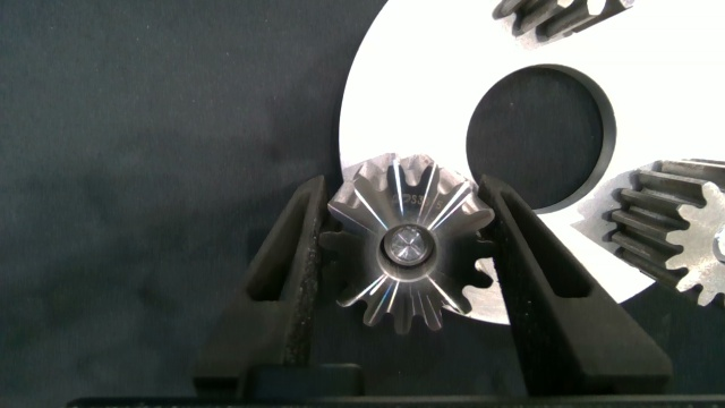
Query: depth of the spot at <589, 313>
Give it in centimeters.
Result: The camera is 7.2 cm from the spot at <589, 313>.
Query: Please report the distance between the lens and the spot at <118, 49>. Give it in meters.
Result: It's 0.129 m away.
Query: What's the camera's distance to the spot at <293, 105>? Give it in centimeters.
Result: 13.0 cm, roughly.
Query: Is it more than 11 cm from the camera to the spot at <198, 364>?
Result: no
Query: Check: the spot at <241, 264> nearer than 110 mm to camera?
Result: no
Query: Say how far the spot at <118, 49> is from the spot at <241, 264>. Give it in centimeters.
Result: ~8.9 cm
